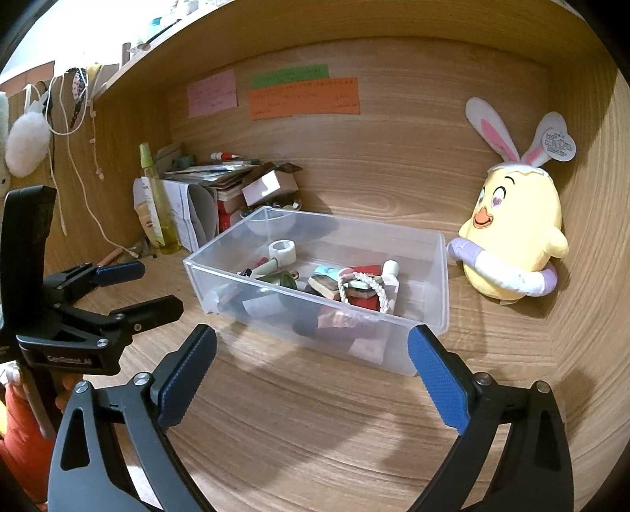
Tell me which of pixel (488, 161) and pixel (235, 177) sits nearer to the lens. Answer in a sentence. -> Between pixel (488, 161) and pixel (235, 177), the one that comes first in depth is pixel (488, 161).
Distance of pixel (367, 322) from the lens? Roughly is fine. Answer in a sentence. -> The distance from the camera to pixel (367, 322) is 0.17 m.
Which has more distance from the camera: pixel (304, 418) or pixel (472, 163)? Answer in a sentence. -> Between pixel (472, 163) and pixel (304, 418), the greater distance from the camera belongs to pixel (472, 163).
What distance is pixel (297, 449) from the camera at? Roughly is fine. Answer in a sentence. -> Pixel (297, 449) lies at roughly 0.15 m from the camera.
Tell me the distance between pixel (297, 449) and pixel (358, 135). Roughly is fine. Answer in a sentence. -> The real-world distance between pixel (297, 449) and pixel (358, 135) is approximately 0.41 m.
